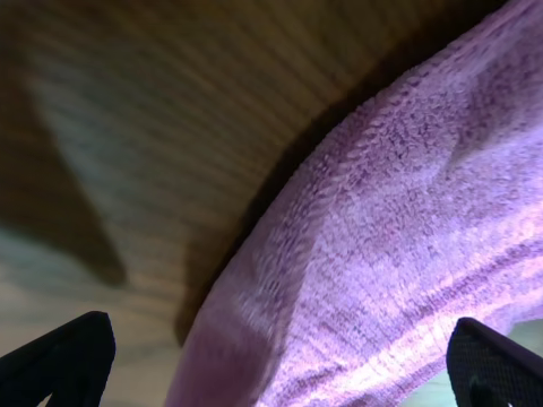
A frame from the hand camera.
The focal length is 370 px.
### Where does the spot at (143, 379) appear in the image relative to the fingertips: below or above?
below

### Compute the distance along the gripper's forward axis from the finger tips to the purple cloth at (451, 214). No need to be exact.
5 cm

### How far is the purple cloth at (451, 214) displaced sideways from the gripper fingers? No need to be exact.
7 cm right

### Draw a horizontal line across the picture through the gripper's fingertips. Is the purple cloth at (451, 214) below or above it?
above

